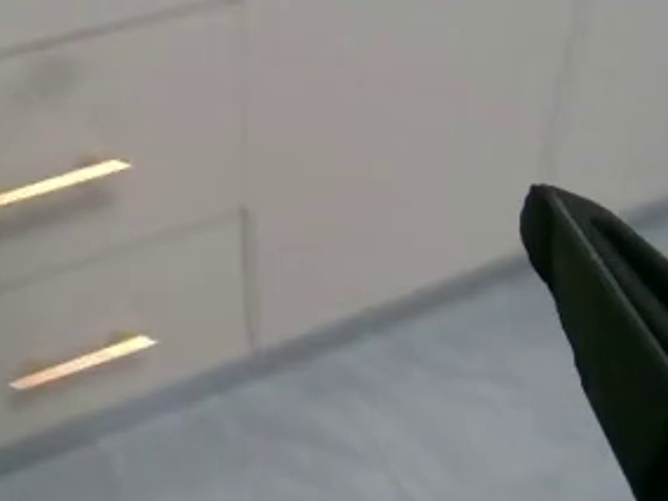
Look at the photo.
- Checking: how far is pixel x=325, y=186 from my camera right now?
- 35.0 inches
- how far between pixel x=8, y=281 and pixel x=104, y=471
- 10.6 inches
- Pixel x=528, y=318 vs pixel x=104, y=471, which is nearer the lens?
- pixel x=104, y=471
- Which of the two, pixel x=109, y=417 or pixel x=8, y=281, is further from the camera?
- pixel x=109, y=417
- Relative to the camera, is pixel x=393, y=31 farther off than pixel x=436, y=194? Answer yes or no.
- no
- Determine the distance from pixel x=109, y=417 to pixel x=393, y=31.
- 21.7 inches
